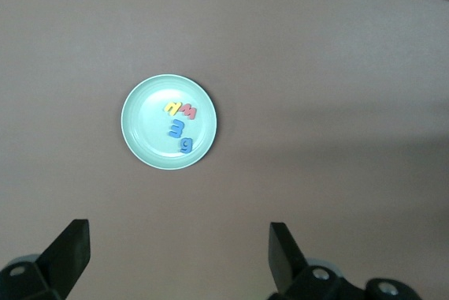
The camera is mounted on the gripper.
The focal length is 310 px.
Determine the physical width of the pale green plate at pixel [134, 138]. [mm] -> around 200 mm
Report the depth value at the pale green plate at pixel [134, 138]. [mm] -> around 649 mm
